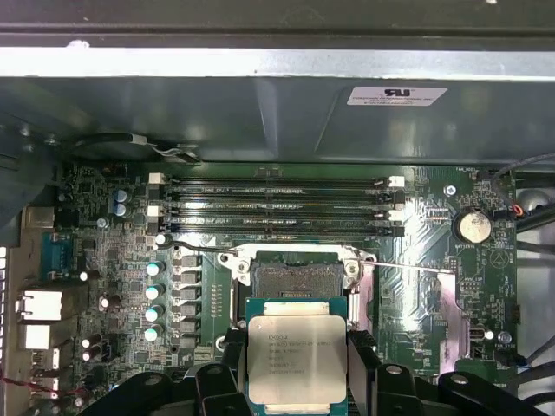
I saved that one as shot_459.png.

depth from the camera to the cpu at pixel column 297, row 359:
0.144 m
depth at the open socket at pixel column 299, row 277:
0.222 m
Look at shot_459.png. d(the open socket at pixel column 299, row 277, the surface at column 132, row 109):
0.140 m
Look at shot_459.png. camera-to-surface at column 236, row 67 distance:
0.079 m
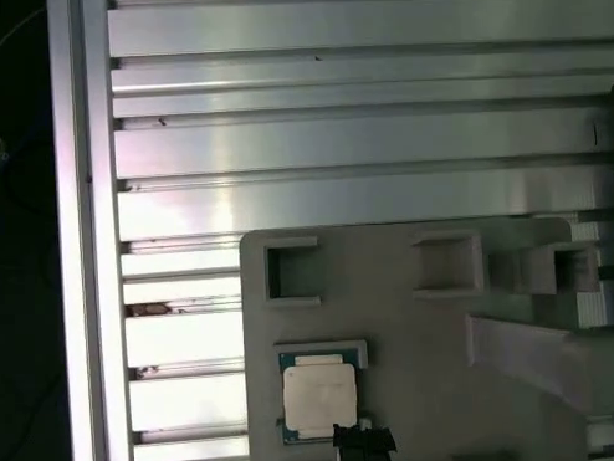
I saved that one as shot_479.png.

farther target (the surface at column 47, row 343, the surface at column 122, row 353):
the surface at column 47, row 343
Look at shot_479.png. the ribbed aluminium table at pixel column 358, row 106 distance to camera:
0.329 m
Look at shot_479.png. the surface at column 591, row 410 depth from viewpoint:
0.170 m
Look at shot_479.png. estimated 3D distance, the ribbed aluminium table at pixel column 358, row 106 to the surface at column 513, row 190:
0.118 m
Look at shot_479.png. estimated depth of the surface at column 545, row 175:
0.325 m
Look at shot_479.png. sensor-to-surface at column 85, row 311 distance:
0.311 m
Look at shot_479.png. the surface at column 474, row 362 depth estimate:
0.303 m
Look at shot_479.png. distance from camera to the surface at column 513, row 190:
0.324 m
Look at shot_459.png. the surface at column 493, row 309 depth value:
0.222 m
